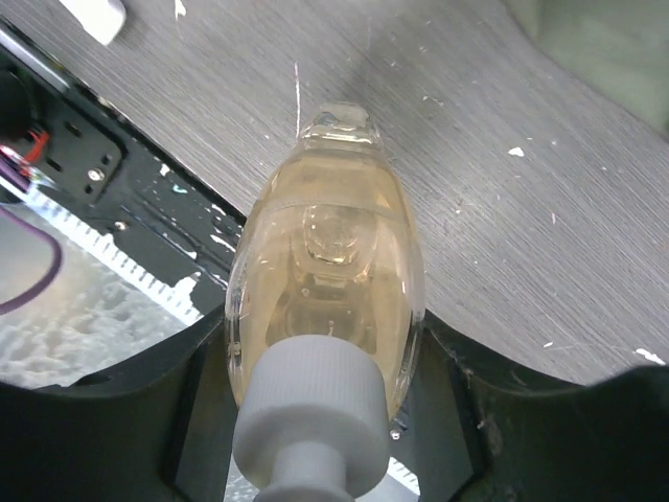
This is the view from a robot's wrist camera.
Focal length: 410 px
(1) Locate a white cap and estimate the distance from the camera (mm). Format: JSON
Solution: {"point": [312, 406], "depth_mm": 71}
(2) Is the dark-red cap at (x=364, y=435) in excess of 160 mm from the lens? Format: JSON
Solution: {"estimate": null}
